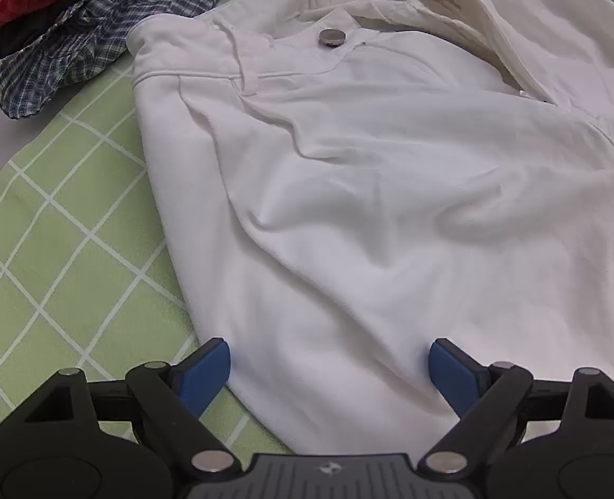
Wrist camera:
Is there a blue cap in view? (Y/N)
N
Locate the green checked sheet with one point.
(x=38, y=269)
